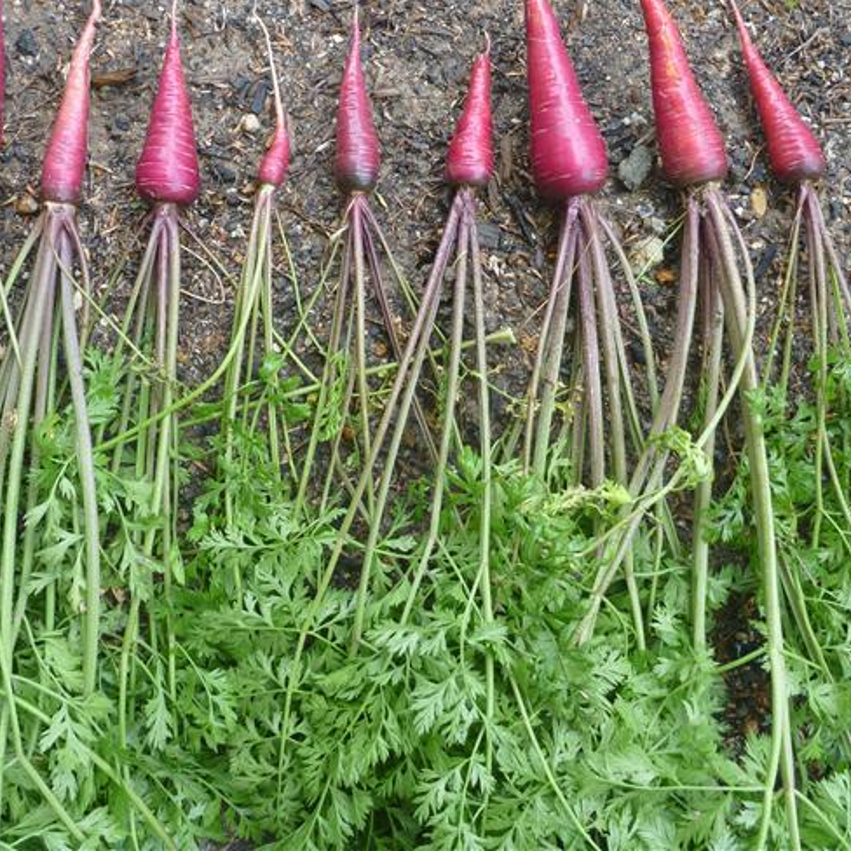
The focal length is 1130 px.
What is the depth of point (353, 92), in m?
0.694
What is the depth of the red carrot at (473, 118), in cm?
70.0
